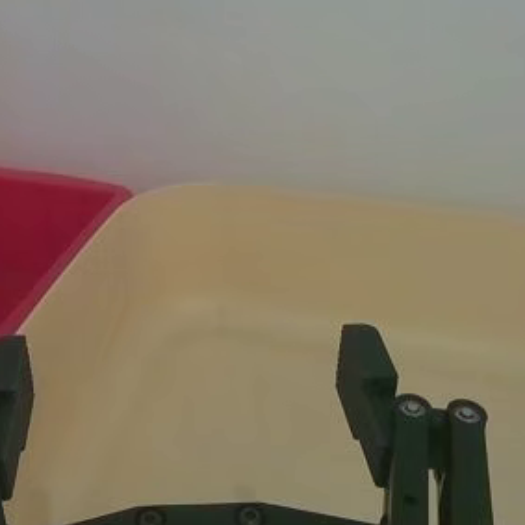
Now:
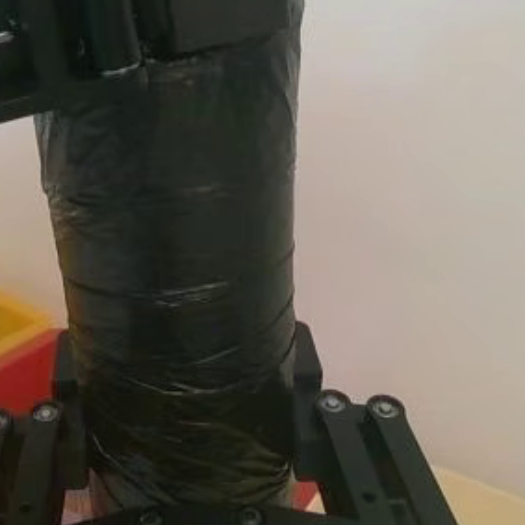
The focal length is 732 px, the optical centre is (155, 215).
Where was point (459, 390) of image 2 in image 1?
[231, 118]
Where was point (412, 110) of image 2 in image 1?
out of view
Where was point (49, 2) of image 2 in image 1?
moved
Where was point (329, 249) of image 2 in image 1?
[98, 20]
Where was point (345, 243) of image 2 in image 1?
[110, 10]
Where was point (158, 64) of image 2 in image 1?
moved
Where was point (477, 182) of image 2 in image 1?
out of view
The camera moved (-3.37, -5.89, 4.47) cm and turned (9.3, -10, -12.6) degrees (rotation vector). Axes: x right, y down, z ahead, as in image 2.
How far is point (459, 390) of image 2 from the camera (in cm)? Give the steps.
Match in image 1: (231, 118)
Lens distortion: small
Without the rotation = (231, 118) rotated by (-9.3, 10, 12.6) degrees = (369, 269)
Parallax in y = 269 - 390 = -121 px
Pixels from centre = 269 - 215 = 54 px
Depth = (focal length * move down - pixels from centre * move ahead) / parallax = (732 * (-5.89) - 54 * 4.47) / (-121) = (-4311.48 - 241.38) / (-121) = -4552.86 / (-121) = 37.6 cm
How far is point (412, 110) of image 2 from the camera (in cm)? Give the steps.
Match in image 1: out of view, so can't triangulate
Depth by eye: about 34.7 cm
